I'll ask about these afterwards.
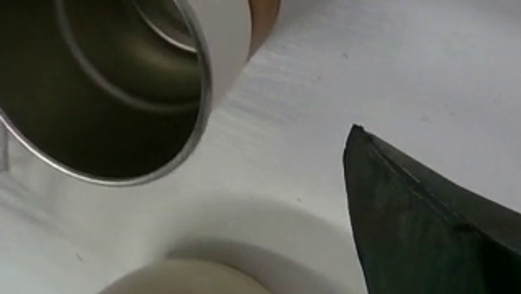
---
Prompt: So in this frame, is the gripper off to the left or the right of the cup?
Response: right

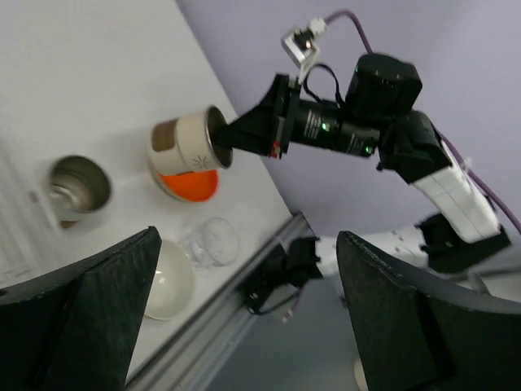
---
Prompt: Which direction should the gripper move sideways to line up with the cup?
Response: left

